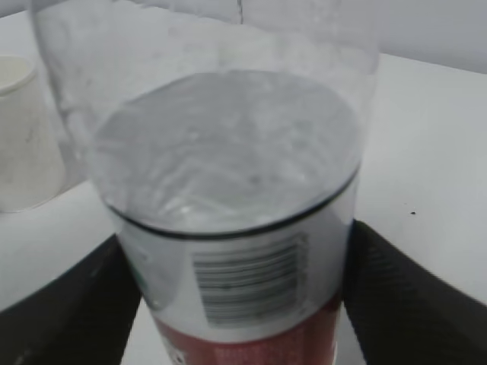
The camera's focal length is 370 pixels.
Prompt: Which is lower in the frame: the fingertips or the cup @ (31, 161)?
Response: the fingertips

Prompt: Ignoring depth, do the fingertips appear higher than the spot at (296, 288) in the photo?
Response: yes

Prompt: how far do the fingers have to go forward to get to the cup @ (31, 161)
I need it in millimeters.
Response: 117 millimeters

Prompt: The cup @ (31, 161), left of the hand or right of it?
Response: left

